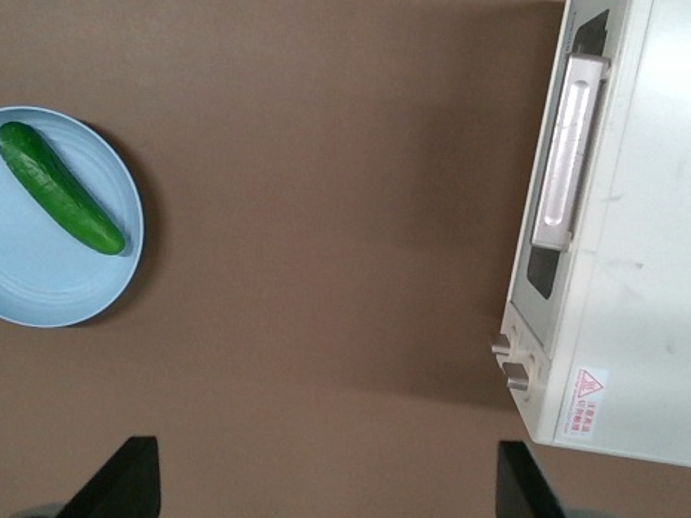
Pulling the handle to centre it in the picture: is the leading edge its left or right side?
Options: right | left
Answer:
left
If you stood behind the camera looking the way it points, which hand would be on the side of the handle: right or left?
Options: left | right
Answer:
right
